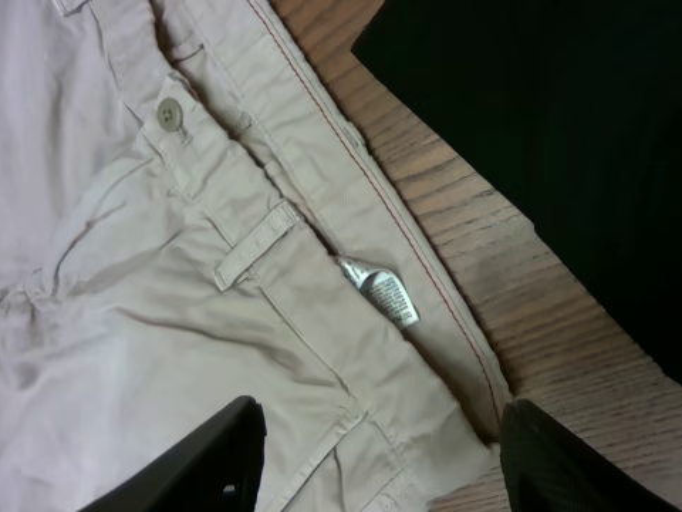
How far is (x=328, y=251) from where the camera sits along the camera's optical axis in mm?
224

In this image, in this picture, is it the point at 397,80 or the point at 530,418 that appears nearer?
the point at 530,418

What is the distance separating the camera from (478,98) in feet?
0.583

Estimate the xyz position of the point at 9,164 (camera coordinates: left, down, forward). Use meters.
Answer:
(0.212, -0.059, 0.313)

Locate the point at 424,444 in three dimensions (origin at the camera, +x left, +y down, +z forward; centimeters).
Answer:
(-3.8, 8.4, 20.4)

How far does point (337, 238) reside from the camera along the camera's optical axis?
22.1 cm

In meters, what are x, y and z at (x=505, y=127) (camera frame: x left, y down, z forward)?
(-0.064, -0.050, 0.174)

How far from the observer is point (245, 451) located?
8.7 cm

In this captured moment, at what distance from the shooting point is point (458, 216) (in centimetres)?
19.4

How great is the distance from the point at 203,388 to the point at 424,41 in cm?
20.8

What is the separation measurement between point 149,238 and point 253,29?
0.127 m

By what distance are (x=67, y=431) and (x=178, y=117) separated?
0.220 meters

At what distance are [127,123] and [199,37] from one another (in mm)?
63

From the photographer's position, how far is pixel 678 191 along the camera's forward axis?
144 mm

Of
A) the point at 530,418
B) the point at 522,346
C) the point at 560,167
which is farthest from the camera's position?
the point at 522,346

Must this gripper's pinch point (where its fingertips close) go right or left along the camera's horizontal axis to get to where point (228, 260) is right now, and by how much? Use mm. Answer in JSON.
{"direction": "left", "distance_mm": 66}

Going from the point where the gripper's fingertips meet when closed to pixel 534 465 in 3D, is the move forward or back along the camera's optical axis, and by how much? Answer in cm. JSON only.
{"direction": "back", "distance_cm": 2.1}

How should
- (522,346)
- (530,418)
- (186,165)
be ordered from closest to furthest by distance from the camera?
1. (530,418)
2. (522,346)
3. (186,165)

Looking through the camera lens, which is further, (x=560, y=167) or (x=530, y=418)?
(x=560, y=167)

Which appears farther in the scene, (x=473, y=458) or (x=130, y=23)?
(x=130, y=23)

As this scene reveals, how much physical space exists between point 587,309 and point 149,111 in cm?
23.6

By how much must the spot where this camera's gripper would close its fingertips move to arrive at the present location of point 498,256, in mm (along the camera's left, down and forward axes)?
(-58, -34, 93)

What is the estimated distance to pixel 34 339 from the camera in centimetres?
32.2

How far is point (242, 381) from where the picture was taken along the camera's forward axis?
9.79 inches

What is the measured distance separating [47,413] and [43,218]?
0.426 feet

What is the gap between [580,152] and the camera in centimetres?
16.0

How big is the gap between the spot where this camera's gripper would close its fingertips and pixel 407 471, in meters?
0.135
